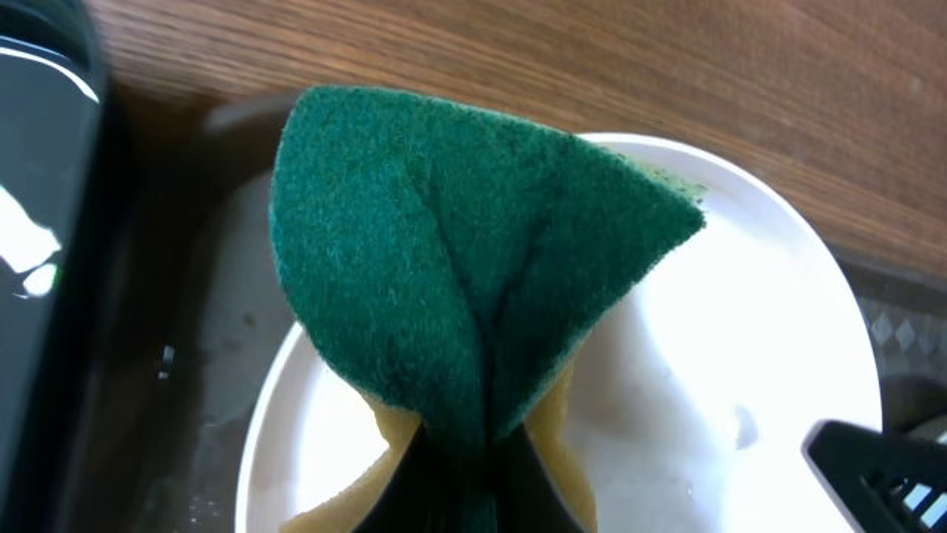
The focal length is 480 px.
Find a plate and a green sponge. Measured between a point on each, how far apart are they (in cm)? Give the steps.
Plate: pixel (725, 360), depth ≈ 16.7 cm
Green sponge: pixel (468, 228), depth ≈ 7.8 cm
Difference in the image plane ≈ 9.7 cm
Depth difference = 16.7 − 7.8 = 8.9 cm
Total distance = √(difference in the image plane² + depth difference²) = √(9.7² + 8.9²) = 13.2 cm
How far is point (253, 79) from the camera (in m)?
0.130
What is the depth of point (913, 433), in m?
0.221
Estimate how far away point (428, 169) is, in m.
0.078
